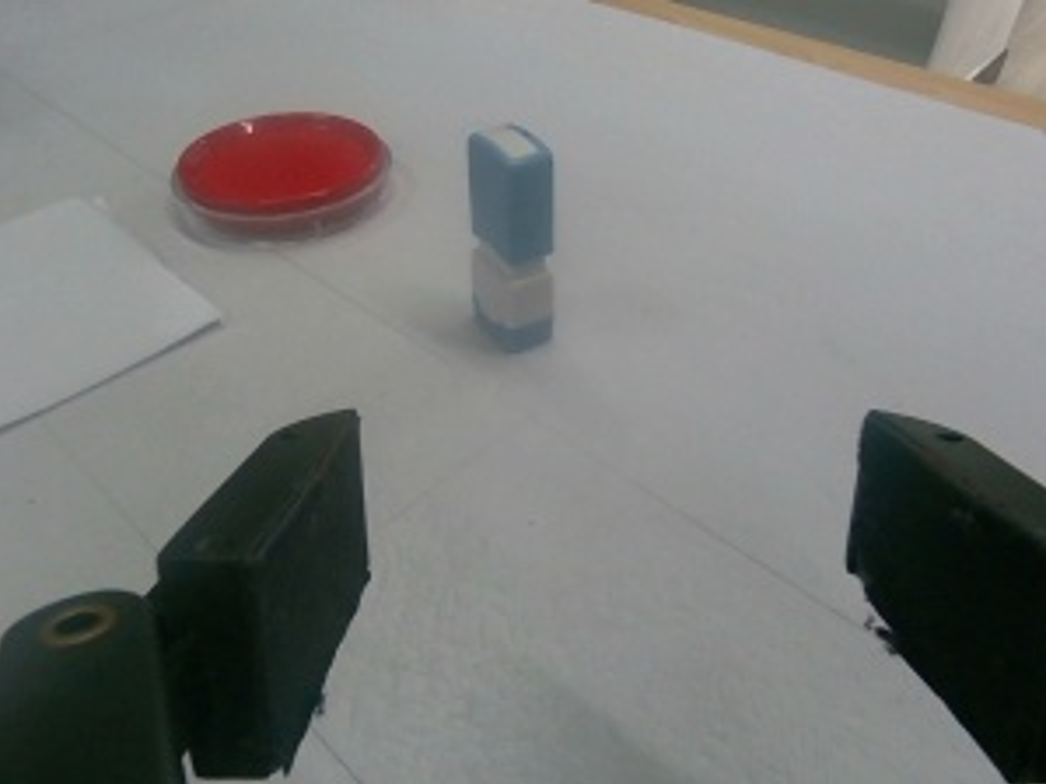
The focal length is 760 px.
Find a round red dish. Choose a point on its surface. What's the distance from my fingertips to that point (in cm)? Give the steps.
Where the fingertips would meet: pixel (600, 463), depth ≈ 11.2 cm
Round red dish: pixel (281, 169), depth ≈ 28.2 cm
Ahead = object depth - fingertip depth = 28.2 - 11.2 = 17.0 cm
Right of the fingertips ≈ -10.5 cm
Down from the fingertips ≈ -9.9 cm
Distance = √(ahead² + right² + down²) = √(17.0² + (-10.5)² + (-9.9)²) = 22.3 cm
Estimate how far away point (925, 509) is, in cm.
8.3
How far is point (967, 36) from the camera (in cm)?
162.7
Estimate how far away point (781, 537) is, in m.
0.18
